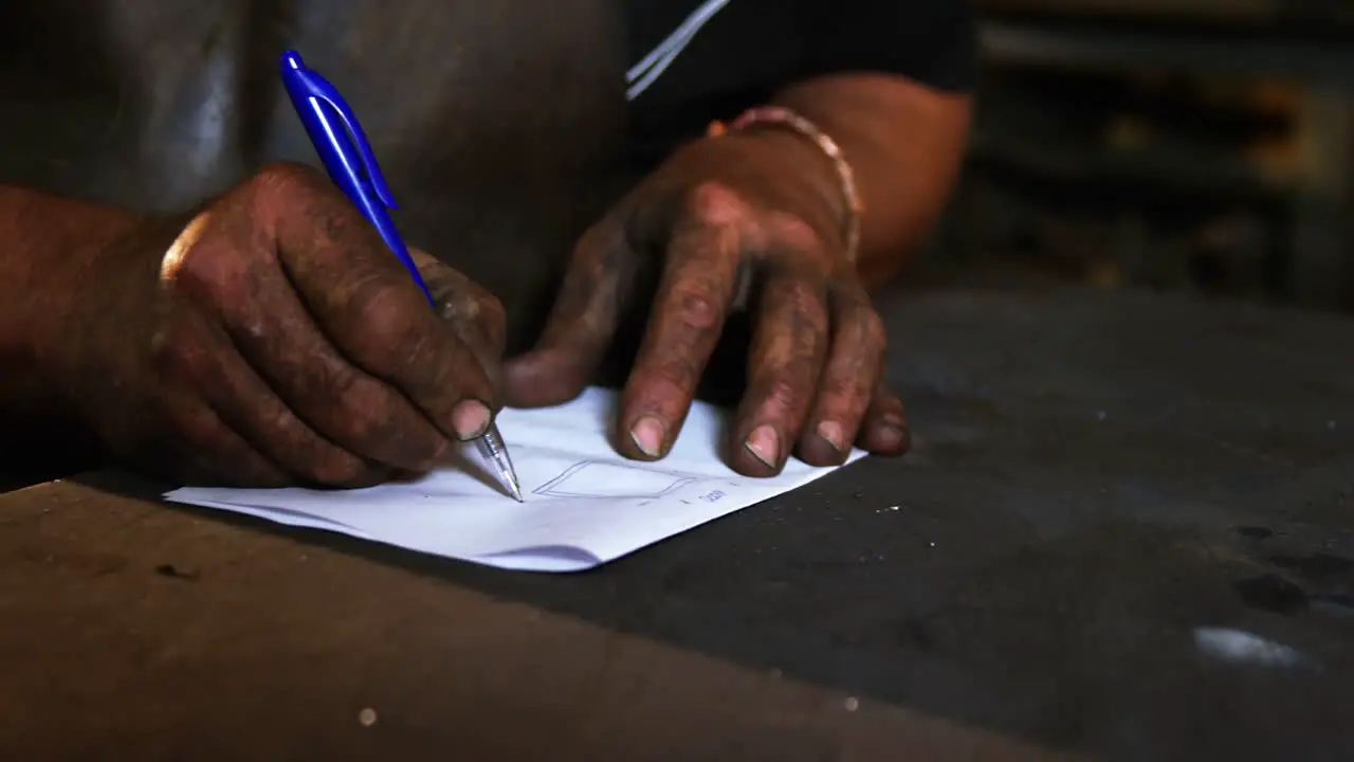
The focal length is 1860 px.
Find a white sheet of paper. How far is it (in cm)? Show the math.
Pixel: (555, 496)
Opposite edges: (165, 496), (859, 453)
Size in pixels = √((859 - 165)² + (496 - 453)²) = 695 px
Real size ≈ 18.0 cm
Distance = focal length × real size / size in pixels = 1860 × 18.0 / 695 = 48.2 cm
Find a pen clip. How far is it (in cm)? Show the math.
Pixel: (344, 116)
Opposite edges: (290, 51), (395, 207)
Size in pixels = √((395 - 290)² + (207 - 51)²) = 188 px
Real size ≈ 5.0 cm
Distance = focal length × real size / size in pixels = 1860 × 5.0 / 188 = 49.5 cm
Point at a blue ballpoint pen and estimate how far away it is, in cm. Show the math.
Pixel: (367, 193)
Opposite edges: (290, 51), (522, 497)
Size in pixels = √((522 - 290)² + (497 - 51)²) = 503 px
Real size ≈ 13.7 cm
Distance = focal length × real size / size in pixels = 1860 × 13.7 / 503 = 50.7 cm
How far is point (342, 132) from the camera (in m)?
0.507
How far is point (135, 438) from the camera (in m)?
0.483
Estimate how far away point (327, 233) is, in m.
0.464
